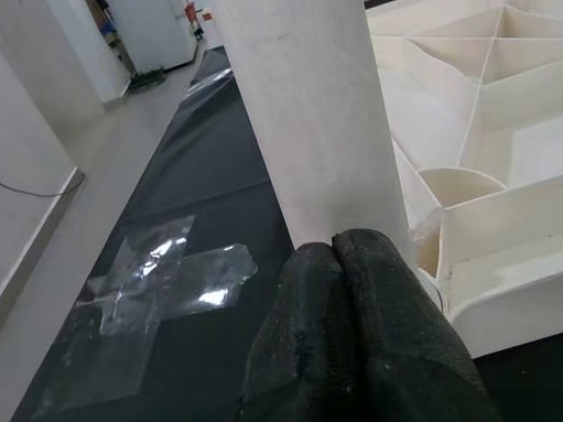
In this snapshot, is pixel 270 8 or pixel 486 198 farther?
pixel 486 198

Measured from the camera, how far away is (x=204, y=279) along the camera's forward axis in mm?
271

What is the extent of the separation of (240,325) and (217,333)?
0.041ft

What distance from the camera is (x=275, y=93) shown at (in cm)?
9.6

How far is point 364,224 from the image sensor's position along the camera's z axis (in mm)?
104

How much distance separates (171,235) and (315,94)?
24.9 centimetres

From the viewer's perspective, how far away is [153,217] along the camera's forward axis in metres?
0.35

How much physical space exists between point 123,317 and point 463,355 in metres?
0.24

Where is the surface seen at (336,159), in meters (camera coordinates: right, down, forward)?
(0.012, -0.012, 0.099)

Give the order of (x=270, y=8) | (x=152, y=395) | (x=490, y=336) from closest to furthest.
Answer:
(x=270, y=8), (x=490, y=336), (x=152, y=395)

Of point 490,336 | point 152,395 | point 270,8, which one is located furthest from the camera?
point 152,395

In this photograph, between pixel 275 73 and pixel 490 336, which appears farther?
pixel 490 336

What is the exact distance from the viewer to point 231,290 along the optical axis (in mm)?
255

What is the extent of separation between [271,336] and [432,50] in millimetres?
339

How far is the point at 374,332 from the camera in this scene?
0.212 feet

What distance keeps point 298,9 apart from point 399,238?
0.06m

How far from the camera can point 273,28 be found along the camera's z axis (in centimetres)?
9.1

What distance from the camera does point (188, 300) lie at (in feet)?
0.85

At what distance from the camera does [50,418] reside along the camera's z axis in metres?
0.22

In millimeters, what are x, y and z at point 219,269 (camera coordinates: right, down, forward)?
(-37, 36, 274)

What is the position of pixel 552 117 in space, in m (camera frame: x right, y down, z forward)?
(0.169, -0.058, 0.265)

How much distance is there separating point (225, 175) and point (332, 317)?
31.4 centimetres

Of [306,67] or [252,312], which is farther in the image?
[252,312]
